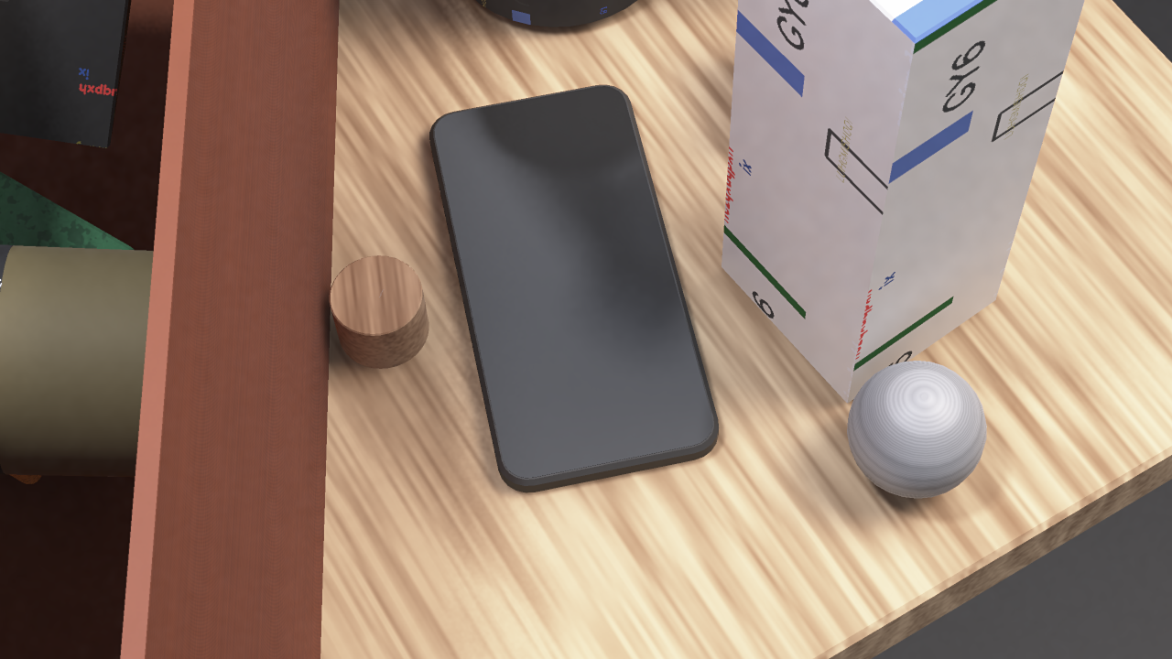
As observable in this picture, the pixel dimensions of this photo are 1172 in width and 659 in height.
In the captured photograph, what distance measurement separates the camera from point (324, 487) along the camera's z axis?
0.636 metres

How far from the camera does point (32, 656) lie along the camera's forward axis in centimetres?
60.8

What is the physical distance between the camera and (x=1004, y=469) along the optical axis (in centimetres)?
63.5

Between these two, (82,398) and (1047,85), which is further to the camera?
(1047,85)

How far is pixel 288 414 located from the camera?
1.866 ft

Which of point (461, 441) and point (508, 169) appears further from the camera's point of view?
point (508, 169)

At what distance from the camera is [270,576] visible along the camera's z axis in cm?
52.4

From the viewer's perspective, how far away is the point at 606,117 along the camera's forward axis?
27.47 inches

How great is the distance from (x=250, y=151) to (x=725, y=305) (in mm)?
201

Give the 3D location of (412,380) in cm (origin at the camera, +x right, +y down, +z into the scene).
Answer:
(-5.7, 1.7, 65.7)

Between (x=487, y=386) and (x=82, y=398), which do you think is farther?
(x=487, y=386)

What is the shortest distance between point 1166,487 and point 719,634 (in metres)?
0.901

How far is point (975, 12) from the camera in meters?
0.493

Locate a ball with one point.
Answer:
(916, 429)

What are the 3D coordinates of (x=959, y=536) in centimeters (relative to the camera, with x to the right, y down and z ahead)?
(11.7, 6.5, 62.4)

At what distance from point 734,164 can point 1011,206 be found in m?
0.086

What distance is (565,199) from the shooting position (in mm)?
681

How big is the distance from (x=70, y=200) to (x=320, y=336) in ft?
0.377
